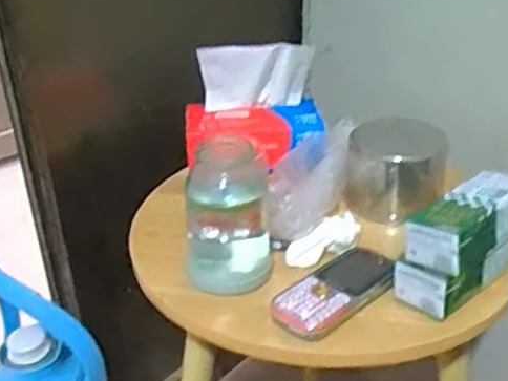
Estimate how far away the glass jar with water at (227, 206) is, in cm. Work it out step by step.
Edge pixels: (225, 135), (229, 295)
Actual size ≈ 13.9 cm
Size in pixels = √((229 − 225)² + (295 − 135)²) = 160 px
Focal length ≈ 670 px
Distance = focal length × actual size ÷ size in pixels = 670 × 13.9 ÷ 160 = 58.2 cm
